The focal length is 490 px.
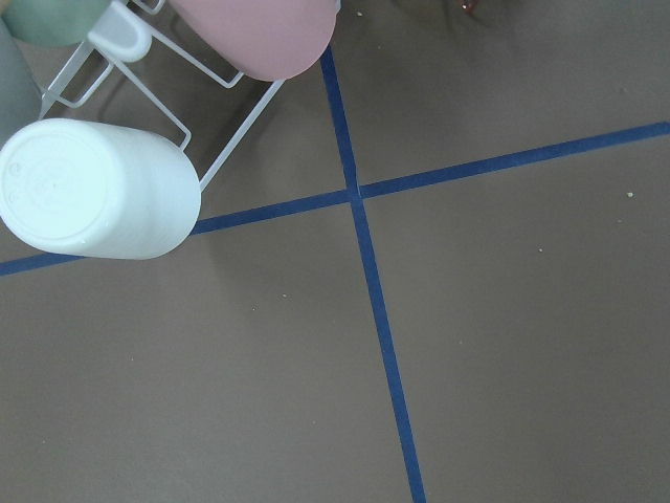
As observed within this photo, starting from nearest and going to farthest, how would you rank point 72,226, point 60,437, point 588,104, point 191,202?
point 72,226, point 191,202, point 588,104, point 60,437

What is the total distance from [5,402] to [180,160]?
0.260 m

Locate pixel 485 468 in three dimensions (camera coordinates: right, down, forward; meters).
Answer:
(0.113, 0.162, 0.368)

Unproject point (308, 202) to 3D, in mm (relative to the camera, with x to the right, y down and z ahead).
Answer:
(-20, -38, 361)

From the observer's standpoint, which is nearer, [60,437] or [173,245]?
[173,245]

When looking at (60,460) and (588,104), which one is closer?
(588,104)

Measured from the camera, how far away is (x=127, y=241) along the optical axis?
8.98 inches

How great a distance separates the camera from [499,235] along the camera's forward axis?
0.358m

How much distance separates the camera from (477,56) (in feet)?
1.154

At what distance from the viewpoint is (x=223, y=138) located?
35.9cm

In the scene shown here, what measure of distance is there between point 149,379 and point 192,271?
0.089 metres

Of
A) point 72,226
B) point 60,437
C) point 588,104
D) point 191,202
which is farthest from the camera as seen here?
point 60,437

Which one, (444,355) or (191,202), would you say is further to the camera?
(444,355)

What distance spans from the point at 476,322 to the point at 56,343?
0.319m

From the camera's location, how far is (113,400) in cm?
37.2

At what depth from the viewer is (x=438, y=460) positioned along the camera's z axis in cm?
36.9

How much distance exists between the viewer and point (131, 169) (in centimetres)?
21.3

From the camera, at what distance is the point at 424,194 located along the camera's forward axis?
0.358 meters

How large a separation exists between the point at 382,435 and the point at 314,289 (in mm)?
122

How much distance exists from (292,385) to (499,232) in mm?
192

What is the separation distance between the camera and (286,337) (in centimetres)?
36.6

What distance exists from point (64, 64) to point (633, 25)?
0.415 meters

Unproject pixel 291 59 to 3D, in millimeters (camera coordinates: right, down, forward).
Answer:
(-25, -111, 277)
